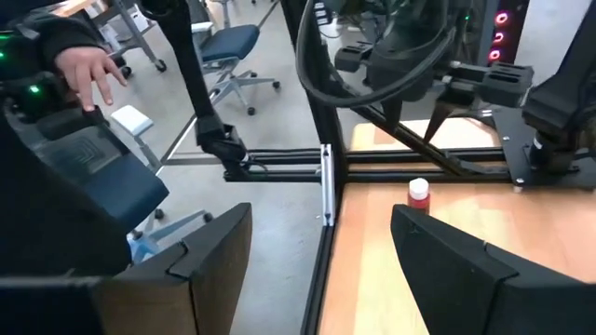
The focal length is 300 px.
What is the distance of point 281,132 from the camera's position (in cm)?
225.8

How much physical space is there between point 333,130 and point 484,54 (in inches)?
59.82

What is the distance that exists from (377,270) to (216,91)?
2.713m

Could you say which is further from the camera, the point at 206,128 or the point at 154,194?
the point at 154,194

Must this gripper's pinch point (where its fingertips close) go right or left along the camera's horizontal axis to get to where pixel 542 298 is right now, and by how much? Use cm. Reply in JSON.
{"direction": "right", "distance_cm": 3.0}

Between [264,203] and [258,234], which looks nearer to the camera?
[258,234]

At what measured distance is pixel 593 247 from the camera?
16.62 inches

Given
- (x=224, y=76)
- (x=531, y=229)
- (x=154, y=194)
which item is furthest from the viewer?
(x=224, y=76)

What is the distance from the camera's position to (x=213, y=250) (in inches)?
2.74

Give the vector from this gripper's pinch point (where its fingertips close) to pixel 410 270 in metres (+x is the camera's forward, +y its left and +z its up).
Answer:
(-0.017, -0.024, -0.013)

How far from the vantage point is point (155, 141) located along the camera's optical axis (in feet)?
8.857

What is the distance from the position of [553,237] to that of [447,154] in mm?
191

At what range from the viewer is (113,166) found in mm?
1534

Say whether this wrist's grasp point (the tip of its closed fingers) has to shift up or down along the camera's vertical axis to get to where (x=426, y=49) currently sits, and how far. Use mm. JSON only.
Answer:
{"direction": "up", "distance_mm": 111}

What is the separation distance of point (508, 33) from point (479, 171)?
6.105 feet

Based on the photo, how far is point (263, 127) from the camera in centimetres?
237.9

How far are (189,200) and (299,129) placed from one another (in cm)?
91.1

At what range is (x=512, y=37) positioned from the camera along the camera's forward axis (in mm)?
1877

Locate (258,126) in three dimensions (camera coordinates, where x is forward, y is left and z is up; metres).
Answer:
(2.407, 0.303, 0.314)

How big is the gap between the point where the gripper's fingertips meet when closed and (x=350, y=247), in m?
0.444

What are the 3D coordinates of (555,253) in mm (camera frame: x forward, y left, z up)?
(429, -371, -126)

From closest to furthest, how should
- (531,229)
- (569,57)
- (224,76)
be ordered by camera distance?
(569,57), (531,229), (224,76)

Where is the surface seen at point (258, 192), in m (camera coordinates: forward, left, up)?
(1.887, 0.237, -0.166)

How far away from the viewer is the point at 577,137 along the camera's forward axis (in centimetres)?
42.7

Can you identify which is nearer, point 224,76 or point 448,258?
point 448,258

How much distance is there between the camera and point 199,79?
552mm

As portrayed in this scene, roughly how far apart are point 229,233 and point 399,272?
0.457 metres
